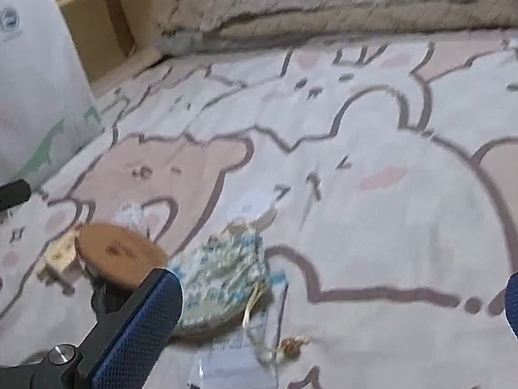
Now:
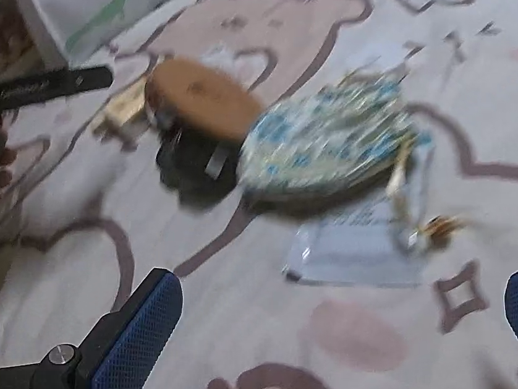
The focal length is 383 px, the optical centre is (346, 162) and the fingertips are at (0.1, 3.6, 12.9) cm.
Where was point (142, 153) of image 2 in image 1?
[80, 296]
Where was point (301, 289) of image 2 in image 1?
out of view
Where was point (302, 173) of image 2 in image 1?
[193, 313]
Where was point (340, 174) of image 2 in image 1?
[217, 313]
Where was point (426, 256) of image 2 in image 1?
[282, 366]
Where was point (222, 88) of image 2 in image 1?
[132, 246]
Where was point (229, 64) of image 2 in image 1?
[137, 221]
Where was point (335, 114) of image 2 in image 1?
[213, 265]
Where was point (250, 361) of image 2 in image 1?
out of view
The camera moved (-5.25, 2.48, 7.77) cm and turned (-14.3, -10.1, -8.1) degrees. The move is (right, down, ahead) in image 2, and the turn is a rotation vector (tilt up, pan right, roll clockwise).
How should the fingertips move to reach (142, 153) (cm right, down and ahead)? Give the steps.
In image 1: (80, 296)
Lens distortion: too large to triangulate
Depth by eye ~ 29.5 cm
Right of the camera ~ -17.5 cm
Down from the camera ~ -0.8 cm
From the fingertips = (right, down, depth) - fingertips = (-17.5, -0.8, 29.5) - (0.1, 3.6, 12.9) = (-17.6, -4.4, 16.6) cm
If I closed now, would that point be between the fingertips? no
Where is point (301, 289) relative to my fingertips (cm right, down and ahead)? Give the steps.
In image 1: out of view, so can't triangulate
Depth by eye ~ 17.9 cm
Right of the camera ~ -2.2 cm
Down from the camera ~ 6.2 cm
From the fingertips = (right, down, depth) - fingertips = (-2.2, 6.2, 17.9) - (0.1, 3.6, 12.9) = (-2.3, 2.6, 5.0) cm
If I closed now, would that point be between the fingertips? no
